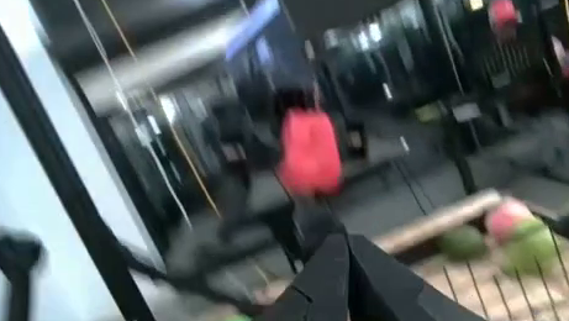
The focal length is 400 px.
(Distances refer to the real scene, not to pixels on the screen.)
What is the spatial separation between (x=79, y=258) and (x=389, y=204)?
2.671 m

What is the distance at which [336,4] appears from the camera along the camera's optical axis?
11.570ft

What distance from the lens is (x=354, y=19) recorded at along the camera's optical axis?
354.0 cm

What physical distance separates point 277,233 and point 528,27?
2.174 m

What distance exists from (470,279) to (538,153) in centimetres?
342.0

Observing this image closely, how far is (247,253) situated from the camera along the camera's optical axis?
1.103 m

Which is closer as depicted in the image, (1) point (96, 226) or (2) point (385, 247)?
(1) point (96, 226)

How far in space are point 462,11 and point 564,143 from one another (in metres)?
1.440

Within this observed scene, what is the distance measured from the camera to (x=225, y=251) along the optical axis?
109.6 cm

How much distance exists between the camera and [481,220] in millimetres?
760

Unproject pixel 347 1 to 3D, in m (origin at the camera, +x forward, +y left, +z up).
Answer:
(3.508, -0.553, 1.376)

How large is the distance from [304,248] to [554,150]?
344.1cm

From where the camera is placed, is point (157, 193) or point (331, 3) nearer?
point (331, 3)

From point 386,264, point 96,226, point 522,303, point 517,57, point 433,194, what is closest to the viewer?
point 386,264

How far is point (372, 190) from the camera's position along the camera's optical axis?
3.884 metres

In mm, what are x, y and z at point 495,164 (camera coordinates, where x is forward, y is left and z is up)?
(3515, -1932, -38)

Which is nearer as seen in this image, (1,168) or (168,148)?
(1,168)

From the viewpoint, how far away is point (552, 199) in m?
2.606

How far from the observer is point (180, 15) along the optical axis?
3646 millimetres

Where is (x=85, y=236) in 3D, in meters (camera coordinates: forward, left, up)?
(0.692, 0.335, -0.129)

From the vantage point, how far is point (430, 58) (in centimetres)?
343.8

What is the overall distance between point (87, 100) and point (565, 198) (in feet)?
12.854

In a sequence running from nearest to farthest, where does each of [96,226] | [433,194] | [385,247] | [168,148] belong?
[96,226], [385,247], [433,194], [168,148]
